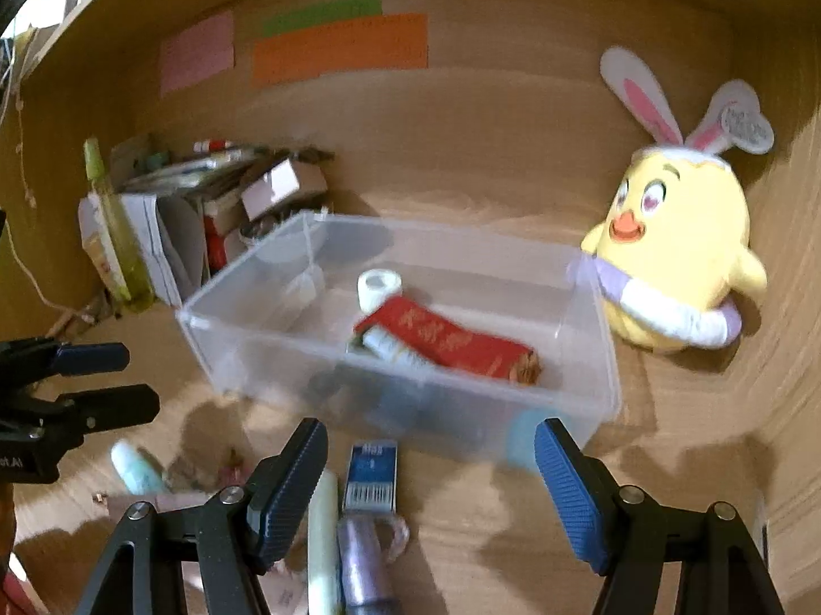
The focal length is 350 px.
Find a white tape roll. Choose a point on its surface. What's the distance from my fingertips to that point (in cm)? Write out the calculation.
Where the fingertips would meet: at (431, 433), depth ≈ 12.9 cm
White tape roll: at (377, 286), depth ≈ 30.6 cm
Forward = object depth - fingertip depth = 30.6 - 12.9 = 17.7 cm
Right of the fingertips ≈ -4.7 cm
Down from the fingertips ≈ -8.2 cm
Total distance = √(forward² + right² + down²) = √(17.7² + (-4.7)² + (-8.2)²) = 20.1 cm
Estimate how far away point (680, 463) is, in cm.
18.7
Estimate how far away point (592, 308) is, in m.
0.207
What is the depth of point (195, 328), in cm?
18.4
